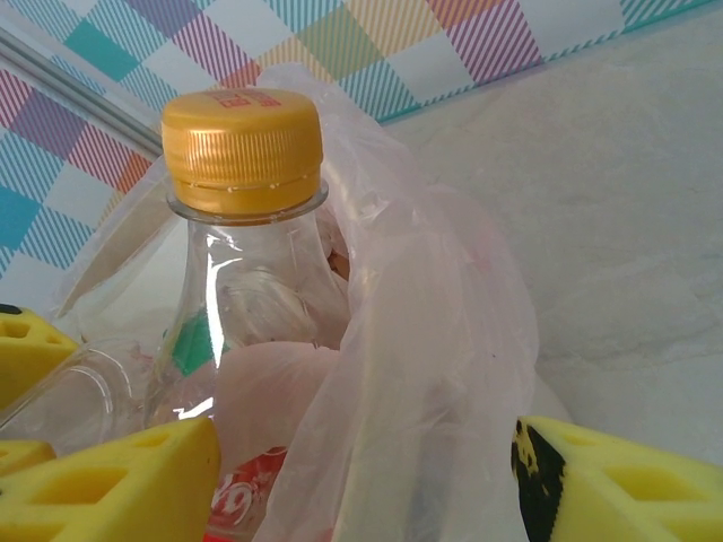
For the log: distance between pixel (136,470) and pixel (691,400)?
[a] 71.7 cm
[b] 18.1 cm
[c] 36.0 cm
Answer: c
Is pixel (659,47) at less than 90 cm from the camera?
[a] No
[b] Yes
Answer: b
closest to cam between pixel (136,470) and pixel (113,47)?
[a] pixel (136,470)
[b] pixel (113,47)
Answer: a
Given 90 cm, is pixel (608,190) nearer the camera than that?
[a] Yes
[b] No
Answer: a
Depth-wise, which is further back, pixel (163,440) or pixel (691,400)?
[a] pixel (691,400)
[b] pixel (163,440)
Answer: a
